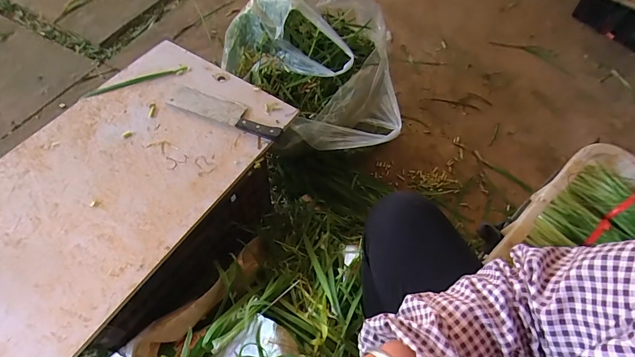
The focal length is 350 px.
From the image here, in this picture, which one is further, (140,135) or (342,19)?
(342,19)

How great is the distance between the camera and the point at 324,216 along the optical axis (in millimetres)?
939

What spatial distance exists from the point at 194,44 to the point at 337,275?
3.906 feet

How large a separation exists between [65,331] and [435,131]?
1181 mm

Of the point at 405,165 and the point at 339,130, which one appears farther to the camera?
the point at 405,165

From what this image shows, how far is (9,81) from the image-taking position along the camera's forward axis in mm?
1261

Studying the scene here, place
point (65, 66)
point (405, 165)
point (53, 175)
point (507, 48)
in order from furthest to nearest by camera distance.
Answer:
point (507, 48)
point (65, 66)
point (405, 165)
point (53, 175)

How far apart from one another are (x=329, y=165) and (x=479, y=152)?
0.590 meters

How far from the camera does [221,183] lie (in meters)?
0.694

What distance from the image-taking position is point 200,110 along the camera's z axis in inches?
30.91

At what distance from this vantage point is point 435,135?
4.211ft

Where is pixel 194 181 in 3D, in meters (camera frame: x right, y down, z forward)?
(-0.239, 0.006, 0.693)

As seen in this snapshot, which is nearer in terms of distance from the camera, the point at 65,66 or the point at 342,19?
the point at 342,19

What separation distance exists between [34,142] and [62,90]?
0.671 m

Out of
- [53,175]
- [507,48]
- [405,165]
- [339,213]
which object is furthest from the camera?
[507,48]

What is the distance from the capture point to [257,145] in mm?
738

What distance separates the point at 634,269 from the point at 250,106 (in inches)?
27.62

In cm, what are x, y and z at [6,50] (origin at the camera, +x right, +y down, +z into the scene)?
(-119.9, -49.3, 136.6)

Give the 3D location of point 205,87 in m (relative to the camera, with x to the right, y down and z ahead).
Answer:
(-0.263, -0.215, 0.834)

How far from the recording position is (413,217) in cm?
56.1

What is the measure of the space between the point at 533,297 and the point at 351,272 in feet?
1.310

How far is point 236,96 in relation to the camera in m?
0.808

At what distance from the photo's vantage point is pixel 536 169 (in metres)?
1.233
